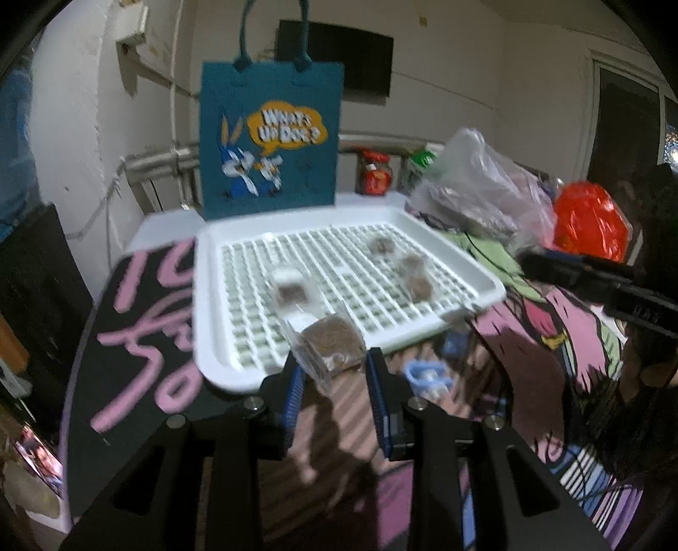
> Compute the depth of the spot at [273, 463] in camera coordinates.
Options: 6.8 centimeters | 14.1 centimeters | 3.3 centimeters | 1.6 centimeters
14.1 centimeters
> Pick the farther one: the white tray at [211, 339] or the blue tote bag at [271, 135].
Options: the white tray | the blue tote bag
the blue tote bag
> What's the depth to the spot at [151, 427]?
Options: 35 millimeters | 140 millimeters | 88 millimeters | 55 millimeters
140 millimeters
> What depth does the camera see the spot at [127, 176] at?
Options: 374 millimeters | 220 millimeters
374 millimeters
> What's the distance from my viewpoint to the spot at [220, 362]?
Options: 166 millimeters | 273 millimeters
166 millimeters
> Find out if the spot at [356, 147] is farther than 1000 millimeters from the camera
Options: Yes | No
No
